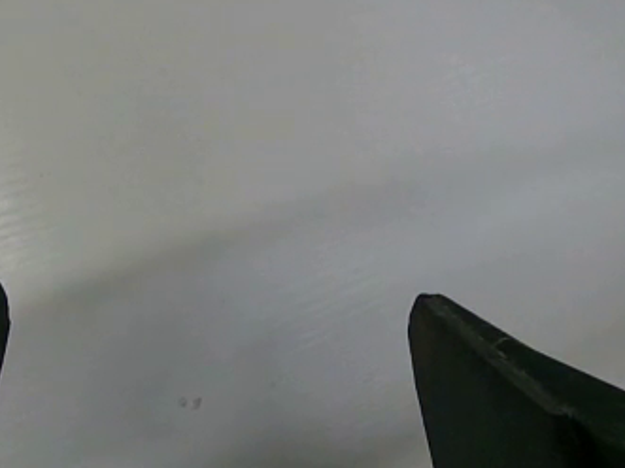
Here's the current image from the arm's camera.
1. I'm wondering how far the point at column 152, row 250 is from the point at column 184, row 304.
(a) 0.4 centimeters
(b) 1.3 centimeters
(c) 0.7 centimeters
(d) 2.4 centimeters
d
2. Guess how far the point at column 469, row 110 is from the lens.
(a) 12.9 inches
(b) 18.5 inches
a
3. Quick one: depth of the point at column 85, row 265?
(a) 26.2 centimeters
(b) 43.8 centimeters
a
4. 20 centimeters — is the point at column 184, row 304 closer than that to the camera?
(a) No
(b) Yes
a
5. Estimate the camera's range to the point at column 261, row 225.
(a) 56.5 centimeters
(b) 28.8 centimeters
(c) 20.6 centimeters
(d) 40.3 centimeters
b
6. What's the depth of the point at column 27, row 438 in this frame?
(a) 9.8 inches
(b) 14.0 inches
a
